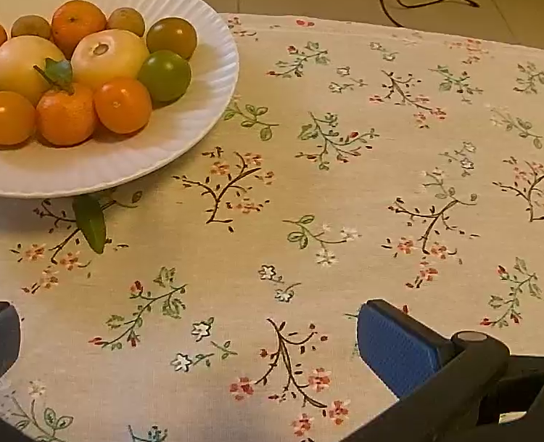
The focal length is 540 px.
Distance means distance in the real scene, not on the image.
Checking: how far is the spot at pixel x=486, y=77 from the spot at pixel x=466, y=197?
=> about 133 mm
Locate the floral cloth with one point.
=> x=447, y=196
